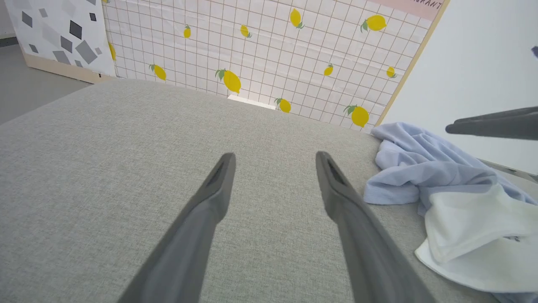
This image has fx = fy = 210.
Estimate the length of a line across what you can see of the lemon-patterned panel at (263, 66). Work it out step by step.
Physical size ~ 127.4 cm
Edge pixels: (115, 66), (410, 66)
Apparent size = 410 - 115 = 295 px
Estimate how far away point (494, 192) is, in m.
0.204
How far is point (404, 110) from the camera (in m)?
1.046
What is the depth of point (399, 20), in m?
0.695
